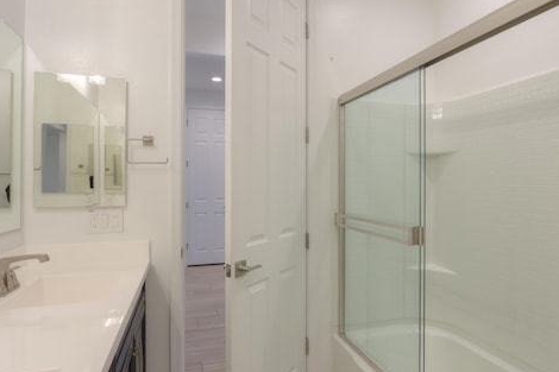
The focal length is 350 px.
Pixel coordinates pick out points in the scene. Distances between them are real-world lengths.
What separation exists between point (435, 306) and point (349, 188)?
35.1 inches

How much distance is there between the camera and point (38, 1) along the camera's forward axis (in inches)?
72.8

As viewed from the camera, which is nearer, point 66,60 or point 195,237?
point 66,60

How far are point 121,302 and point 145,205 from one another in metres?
0.76

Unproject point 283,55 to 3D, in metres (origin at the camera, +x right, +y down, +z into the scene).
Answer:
(0.03, -0.72, 1.90)

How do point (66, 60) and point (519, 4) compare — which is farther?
point (66, 60)

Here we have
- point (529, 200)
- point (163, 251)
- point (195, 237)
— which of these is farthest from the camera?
point (195, 237)

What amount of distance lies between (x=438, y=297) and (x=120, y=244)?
1844mm

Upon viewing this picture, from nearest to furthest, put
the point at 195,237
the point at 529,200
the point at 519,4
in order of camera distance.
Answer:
the point at 519,4
the point at 529,200
the point at 195,237

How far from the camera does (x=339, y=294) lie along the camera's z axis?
7.18 ft

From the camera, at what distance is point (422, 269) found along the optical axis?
1566 mm

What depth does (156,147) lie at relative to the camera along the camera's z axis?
198cm

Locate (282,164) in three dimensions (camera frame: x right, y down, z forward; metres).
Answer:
(0.03, -0.12, 1.90)

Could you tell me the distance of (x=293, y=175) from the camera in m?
2.00

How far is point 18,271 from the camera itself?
1746mm

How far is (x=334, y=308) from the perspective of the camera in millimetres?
2207

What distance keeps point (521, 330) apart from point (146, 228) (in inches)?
78.6

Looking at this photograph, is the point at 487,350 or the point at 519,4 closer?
the point at 519,4

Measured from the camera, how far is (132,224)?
1.97 meters

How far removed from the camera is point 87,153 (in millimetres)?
1945

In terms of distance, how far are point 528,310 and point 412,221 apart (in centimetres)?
76

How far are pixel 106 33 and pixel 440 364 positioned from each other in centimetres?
254

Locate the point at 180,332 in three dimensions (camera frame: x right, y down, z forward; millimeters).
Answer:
(-526, 794, 2019)
